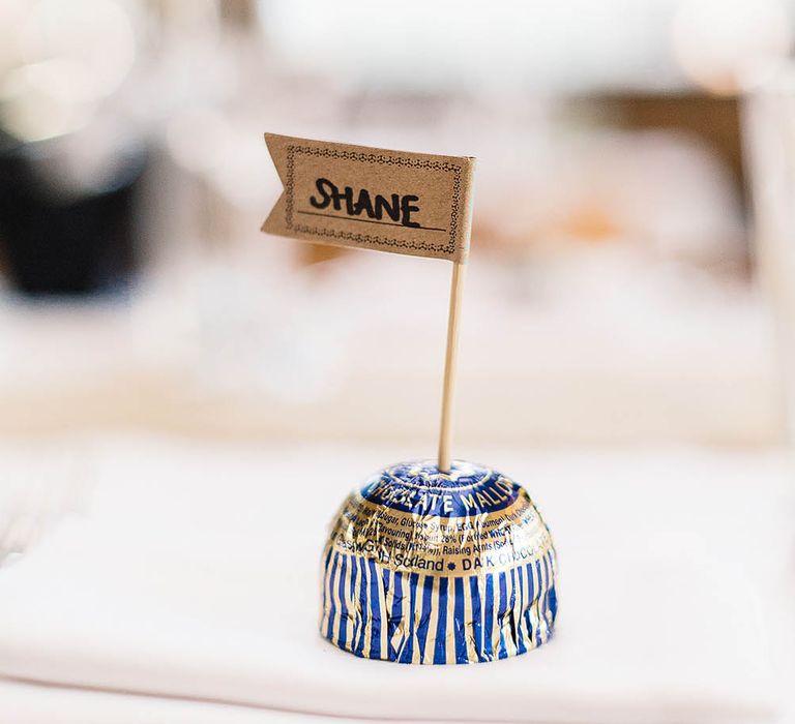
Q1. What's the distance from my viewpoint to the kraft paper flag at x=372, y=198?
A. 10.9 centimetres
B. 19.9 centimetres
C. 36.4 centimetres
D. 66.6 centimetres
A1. C. 36.4 centimetres

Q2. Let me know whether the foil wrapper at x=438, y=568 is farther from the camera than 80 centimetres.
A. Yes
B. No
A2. B. No

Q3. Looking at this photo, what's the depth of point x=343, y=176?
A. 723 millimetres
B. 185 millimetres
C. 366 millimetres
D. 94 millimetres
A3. C. 366 millimetres

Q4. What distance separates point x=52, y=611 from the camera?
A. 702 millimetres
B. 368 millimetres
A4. B. 368 millimetres

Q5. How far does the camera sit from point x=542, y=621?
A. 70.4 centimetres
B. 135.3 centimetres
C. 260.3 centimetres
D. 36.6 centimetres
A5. D. 36.6 centimetres

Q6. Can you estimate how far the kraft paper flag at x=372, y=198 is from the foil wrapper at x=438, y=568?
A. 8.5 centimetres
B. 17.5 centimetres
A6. A. 8.5 centimetres

